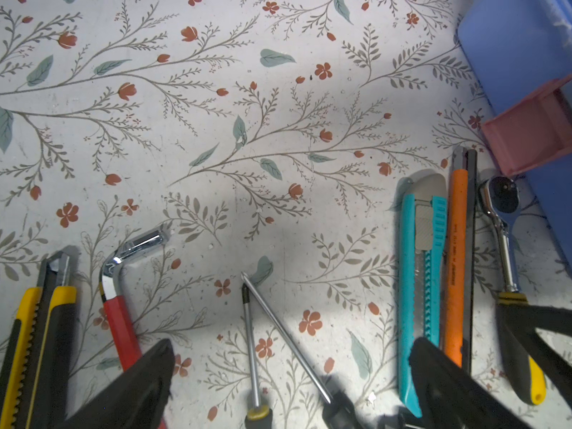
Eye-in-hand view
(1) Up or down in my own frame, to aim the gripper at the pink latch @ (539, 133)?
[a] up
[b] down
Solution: a
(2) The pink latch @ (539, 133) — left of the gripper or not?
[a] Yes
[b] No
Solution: b
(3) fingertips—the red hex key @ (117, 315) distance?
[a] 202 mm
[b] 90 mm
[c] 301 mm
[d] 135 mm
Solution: d
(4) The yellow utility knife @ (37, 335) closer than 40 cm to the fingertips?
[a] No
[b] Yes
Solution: b
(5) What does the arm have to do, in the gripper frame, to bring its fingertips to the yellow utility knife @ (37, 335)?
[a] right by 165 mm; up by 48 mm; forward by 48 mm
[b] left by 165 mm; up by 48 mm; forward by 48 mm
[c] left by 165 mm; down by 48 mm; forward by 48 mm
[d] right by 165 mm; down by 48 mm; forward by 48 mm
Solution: c
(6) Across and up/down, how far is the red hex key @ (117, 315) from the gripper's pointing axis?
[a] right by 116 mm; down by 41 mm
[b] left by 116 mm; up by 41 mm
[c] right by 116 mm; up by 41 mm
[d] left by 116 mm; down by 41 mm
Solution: d
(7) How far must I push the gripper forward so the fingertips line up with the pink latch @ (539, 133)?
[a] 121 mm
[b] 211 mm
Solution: a
